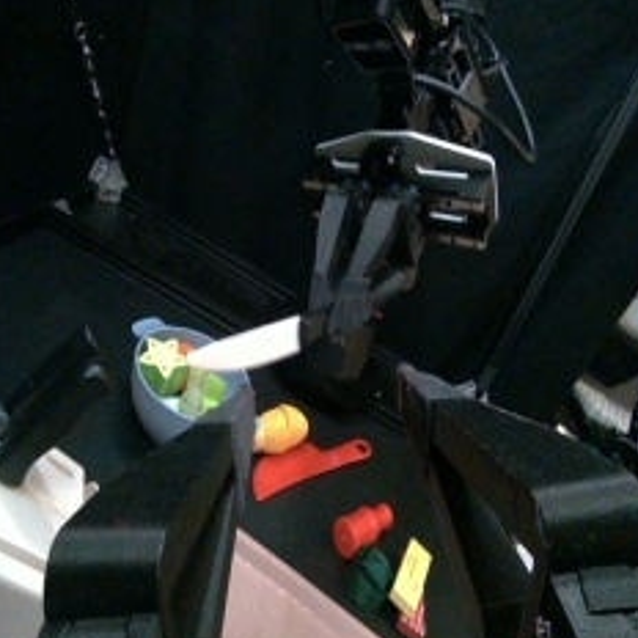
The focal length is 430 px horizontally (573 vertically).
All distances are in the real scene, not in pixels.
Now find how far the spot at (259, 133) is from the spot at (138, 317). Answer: ~32.2 centimetres
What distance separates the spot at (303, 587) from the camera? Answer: ~36.7 centimetres
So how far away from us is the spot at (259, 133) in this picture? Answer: ~72.8 centimetres
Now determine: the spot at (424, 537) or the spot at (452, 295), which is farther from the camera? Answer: the spot at (452, 295)
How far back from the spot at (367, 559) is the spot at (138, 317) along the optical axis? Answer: ~13.0 centimetres
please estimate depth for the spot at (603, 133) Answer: ~71.2 centimetres
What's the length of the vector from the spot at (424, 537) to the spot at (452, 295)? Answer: ~41.8 centimetres
